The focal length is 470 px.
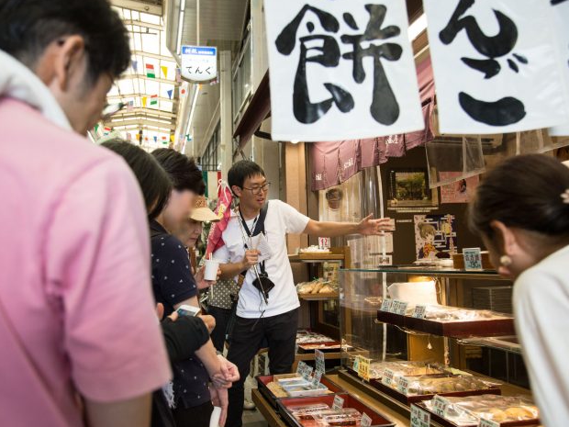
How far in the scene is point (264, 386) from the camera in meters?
3.55

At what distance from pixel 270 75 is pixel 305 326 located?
18.0 ft

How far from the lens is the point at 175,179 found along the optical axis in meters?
2.16

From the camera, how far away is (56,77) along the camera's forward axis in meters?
0.91

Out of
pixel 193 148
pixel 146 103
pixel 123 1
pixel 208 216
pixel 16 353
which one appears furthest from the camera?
pixel 193 148

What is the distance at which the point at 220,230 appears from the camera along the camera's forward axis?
4267mm

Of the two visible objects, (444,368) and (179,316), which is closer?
(179,316)

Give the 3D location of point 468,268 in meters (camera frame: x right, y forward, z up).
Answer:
(0.96, 2.50, -0.29)

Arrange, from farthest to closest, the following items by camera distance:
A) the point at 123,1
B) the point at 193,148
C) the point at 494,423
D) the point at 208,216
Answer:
the point at 193,148, the point at 123,1, the point at 208,216, the point at 494,423

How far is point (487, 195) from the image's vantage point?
151cm

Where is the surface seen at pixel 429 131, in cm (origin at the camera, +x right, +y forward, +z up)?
(119, 393, 67)

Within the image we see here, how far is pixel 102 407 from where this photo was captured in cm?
77

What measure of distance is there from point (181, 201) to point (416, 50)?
3291 millimetres

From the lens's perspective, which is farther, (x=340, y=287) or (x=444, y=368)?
(x=340, y=287)

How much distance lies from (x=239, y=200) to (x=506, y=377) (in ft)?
8.12

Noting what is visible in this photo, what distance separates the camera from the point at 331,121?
1.73m

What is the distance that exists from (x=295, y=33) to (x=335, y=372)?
9.45 ft

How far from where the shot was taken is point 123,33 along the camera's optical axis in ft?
3.38

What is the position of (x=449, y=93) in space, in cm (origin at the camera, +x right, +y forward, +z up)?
(61, 178, 45)

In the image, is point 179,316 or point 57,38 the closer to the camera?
point 57,38

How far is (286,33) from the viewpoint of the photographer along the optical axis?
178 centimetres

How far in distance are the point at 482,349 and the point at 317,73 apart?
7.17ft

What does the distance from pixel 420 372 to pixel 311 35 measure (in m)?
2.33
